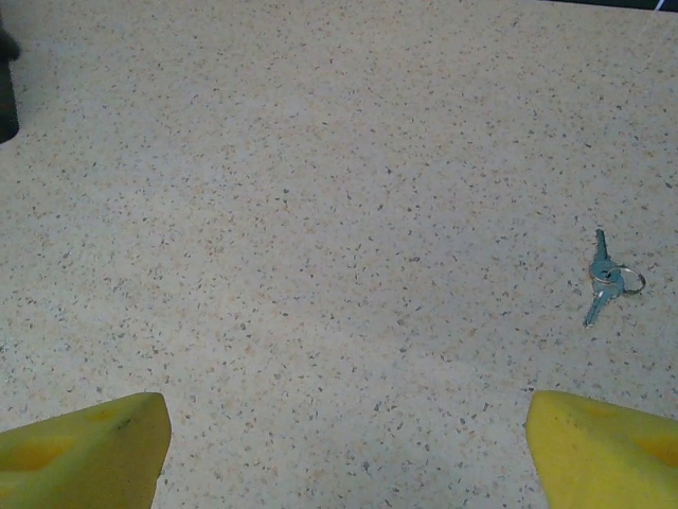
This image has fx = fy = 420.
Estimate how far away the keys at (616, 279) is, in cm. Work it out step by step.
Actual span ≈ 3.1 cm
Endpoints: (591, 277), (644, 282)
Apparent span = √((644 - 591)² + (282 - 277)²) = 53 px
Distance from the camera = focal length × actual span / apparent span = 420 × 3.1 / 53 = 24.6 cm
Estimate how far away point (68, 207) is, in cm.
32.6
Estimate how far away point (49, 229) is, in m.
0.32
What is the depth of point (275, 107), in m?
0.35
